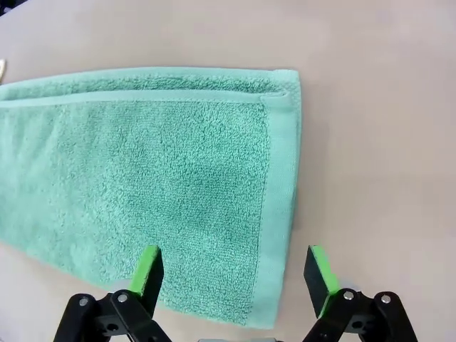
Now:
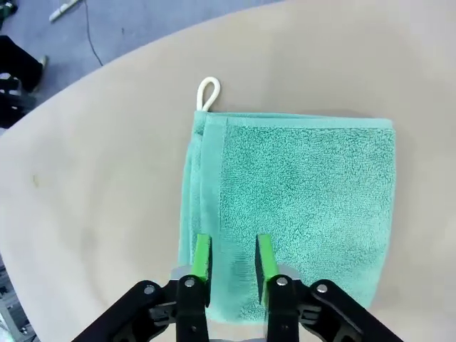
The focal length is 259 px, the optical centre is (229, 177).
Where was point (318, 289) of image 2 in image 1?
on the gripper
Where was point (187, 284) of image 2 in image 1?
on the gripper
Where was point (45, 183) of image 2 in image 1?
out of view
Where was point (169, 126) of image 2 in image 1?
[32, 69]
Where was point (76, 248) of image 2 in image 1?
out of view
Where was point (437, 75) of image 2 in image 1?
[313, 61]
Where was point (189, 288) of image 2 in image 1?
on the gripper
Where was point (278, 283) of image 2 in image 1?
on the gripper
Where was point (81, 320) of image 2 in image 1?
out of view
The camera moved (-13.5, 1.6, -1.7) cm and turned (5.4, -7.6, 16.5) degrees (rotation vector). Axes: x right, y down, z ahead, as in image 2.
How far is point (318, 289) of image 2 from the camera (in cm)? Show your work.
Same point in image 1: it moves with the camera, so can't triangulate
Depth by eye ≈ 9.5 cm
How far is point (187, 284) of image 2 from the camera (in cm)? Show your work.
Same point in image 1: it moves with the camera, so can't triangulate
Depth by eye ≈ 9.8 cm
